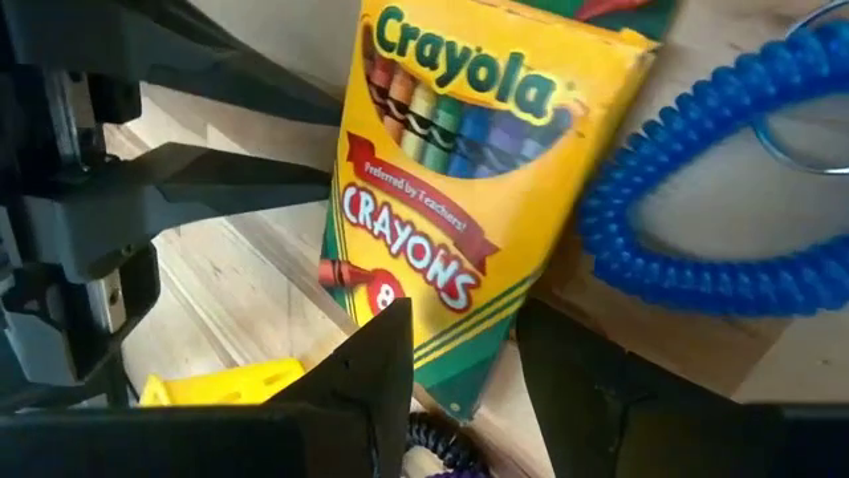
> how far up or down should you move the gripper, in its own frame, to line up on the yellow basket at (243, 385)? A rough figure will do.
6 cm down
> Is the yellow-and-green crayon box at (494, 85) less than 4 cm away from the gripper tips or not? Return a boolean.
false
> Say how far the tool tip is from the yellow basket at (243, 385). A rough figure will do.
approximately 11 cm
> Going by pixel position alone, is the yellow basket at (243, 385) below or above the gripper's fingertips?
below
